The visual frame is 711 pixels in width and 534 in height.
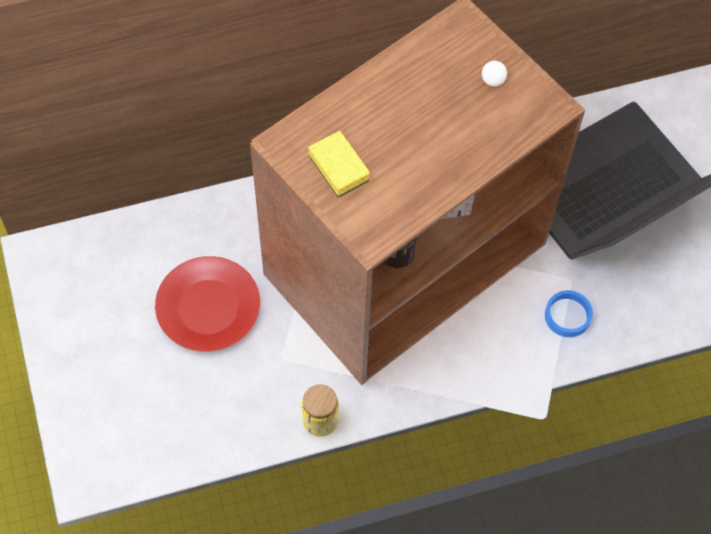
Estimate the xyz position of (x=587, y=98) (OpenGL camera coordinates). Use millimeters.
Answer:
(496, 361, -2985)

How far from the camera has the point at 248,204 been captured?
2.857 m

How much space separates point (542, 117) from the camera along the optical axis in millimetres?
2373

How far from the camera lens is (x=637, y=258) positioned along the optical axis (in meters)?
2.814

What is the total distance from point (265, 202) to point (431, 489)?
1.313m

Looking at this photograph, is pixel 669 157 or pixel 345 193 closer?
pixel 345 193

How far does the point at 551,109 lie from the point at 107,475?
1.056 metres

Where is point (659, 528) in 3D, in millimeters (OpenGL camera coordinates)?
(596, -512, -2735)

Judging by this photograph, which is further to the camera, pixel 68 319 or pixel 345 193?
pixel 68 319

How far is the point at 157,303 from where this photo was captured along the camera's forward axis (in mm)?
2732

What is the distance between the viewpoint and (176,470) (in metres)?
2.601

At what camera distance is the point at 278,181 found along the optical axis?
2.337 metres

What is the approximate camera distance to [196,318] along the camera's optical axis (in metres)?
2.737

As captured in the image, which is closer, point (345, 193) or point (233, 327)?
point (345, 193)

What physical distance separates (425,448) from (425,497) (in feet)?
4.835

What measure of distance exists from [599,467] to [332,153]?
665 millimetres

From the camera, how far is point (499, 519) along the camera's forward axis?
2309 mm

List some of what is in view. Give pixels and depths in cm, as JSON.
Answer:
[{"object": "sponge", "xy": [339, 164], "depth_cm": 229.0}, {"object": "plate", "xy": [207, 303], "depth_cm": 275.1}]
